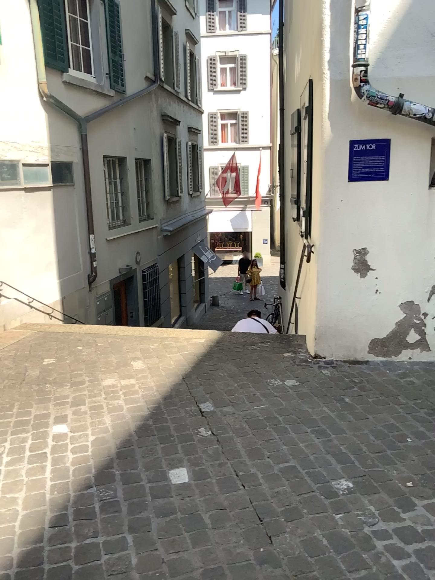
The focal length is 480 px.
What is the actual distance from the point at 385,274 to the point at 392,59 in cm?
146

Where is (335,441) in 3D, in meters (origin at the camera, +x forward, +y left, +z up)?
(2.57, -0.62, -0.82)

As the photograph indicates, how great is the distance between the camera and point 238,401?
9.95ft

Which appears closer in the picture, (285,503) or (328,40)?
(285,503)

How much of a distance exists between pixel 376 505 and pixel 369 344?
1687 millimetres

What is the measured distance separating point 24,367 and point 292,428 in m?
2.15

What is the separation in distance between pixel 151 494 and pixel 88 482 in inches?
12.3

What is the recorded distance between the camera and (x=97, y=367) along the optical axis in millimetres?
3664

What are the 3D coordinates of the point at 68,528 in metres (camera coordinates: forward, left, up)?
(1.95, 0.61, -0.97)

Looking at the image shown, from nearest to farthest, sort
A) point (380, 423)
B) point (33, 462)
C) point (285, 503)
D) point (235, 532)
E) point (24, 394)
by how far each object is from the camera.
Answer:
point (235, 532) → point (285, 503) → point (33, 462) → point (380, 423) → point (24, 394)

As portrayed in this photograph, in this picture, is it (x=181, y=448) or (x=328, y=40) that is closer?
(x=181, y=448)

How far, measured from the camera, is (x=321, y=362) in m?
3.68

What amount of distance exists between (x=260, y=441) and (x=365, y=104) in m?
2.33

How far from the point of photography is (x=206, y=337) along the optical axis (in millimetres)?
4398

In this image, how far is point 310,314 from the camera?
369 cm

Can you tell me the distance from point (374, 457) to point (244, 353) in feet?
5.43

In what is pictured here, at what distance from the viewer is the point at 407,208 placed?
342cm

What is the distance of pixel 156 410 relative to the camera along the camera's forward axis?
9.53ft

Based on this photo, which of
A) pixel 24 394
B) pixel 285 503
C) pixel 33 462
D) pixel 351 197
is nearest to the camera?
pixel 285 503

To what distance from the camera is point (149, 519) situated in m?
2.00

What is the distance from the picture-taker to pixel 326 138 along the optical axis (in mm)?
3338

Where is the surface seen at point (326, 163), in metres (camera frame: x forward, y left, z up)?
(3.38, -0.75, 0.87)

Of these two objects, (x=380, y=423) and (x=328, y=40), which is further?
(x=328, y=40)
